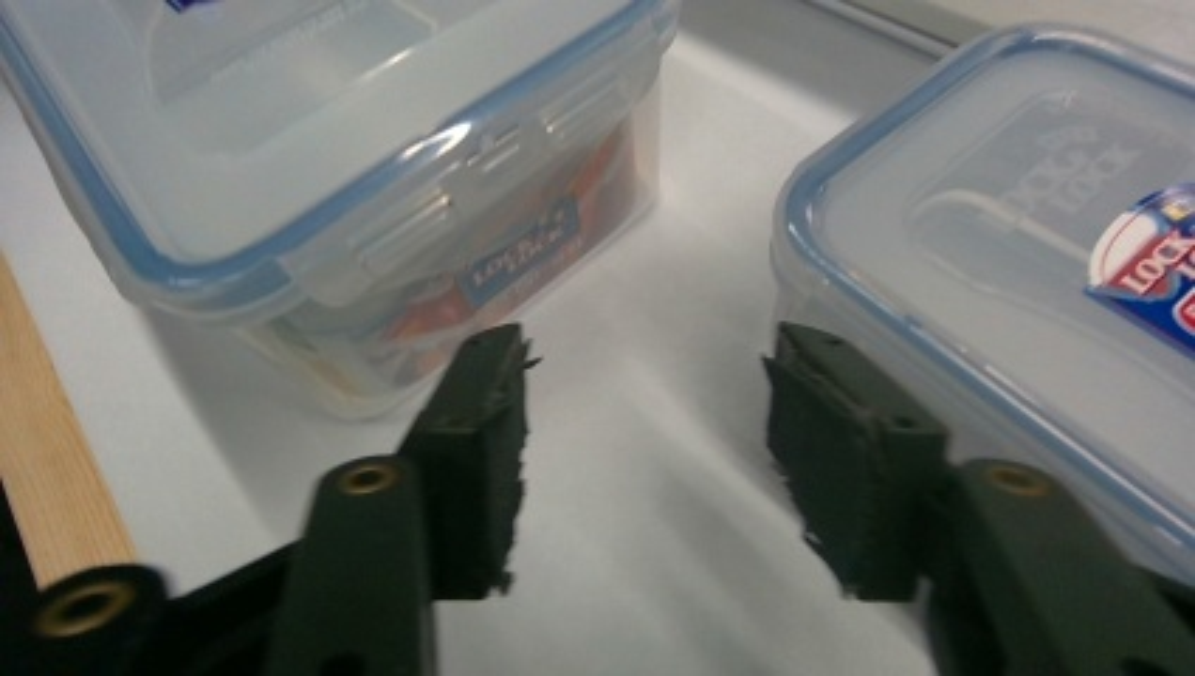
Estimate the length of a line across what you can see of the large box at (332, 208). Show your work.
Actual size ≈ 13.2 cm
Edge pixels: (71, 208), (644, 208)
Apparent size = 644 − 71 = 573 px
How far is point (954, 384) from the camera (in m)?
0.097
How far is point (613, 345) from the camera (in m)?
0.163
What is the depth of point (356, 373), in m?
0.144
